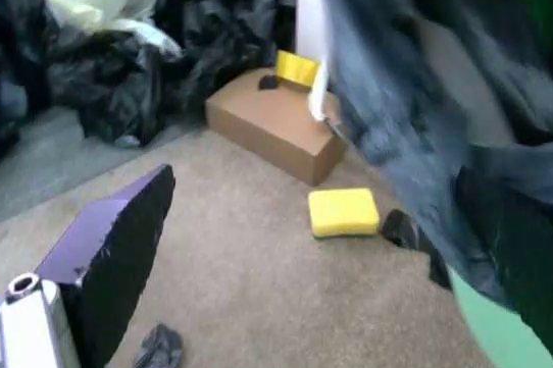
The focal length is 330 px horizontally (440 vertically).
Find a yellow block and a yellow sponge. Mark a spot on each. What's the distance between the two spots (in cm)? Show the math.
Yellow block: at (298, 69), depth ~ 75.0 cm
Yellow sponge: at (341, 212), depth ~ 55.9 cm
Offset in the image plane ~ 23.0 cm
Depth offset = 75.0 - 55.9 = 19.1 cm
Total distance = sqrt(offset in the image plane**2 + depth offset**2) = sqrt(23.0**2 + 19.1**2) = 29.9 cm
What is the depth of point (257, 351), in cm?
43.4
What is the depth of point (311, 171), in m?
0.63
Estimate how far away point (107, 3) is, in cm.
74.7
